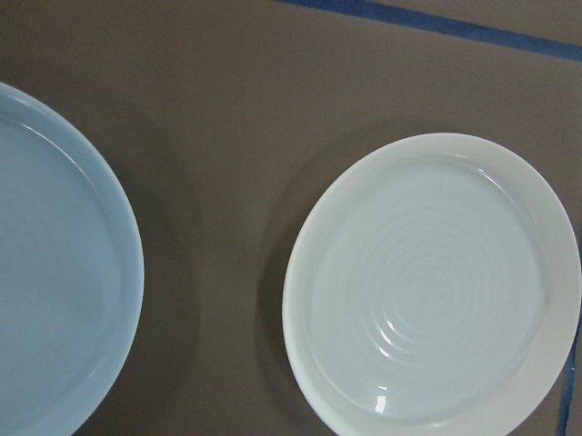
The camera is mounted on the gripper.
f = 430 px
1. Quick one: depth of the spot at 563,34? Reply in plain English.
The distance from the camera to the spot at 563,34 is 10.2 in.
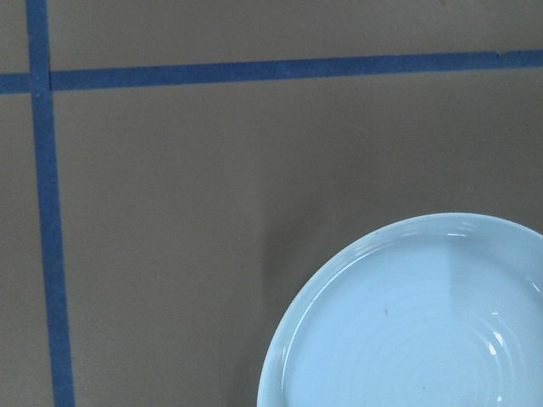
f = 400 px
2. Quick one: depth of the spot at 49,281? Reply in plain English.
The distance from the camera to the spot at 49,281 is 7.3 in.
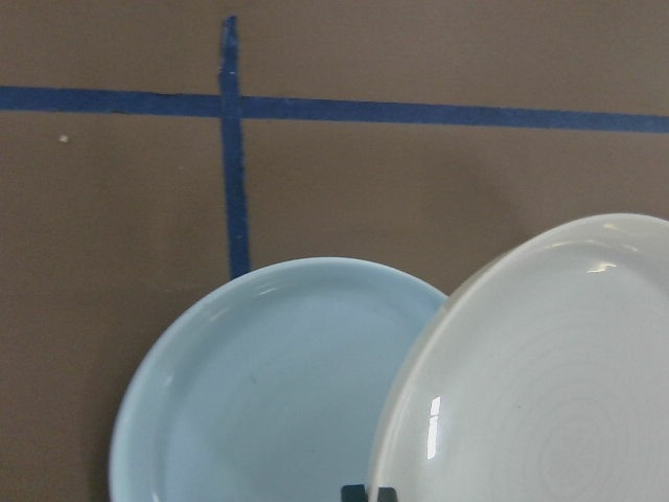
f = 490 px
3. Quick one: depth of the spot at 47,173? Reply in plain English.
The distance from the camera to the spot at 47,173 is 7.9 in.
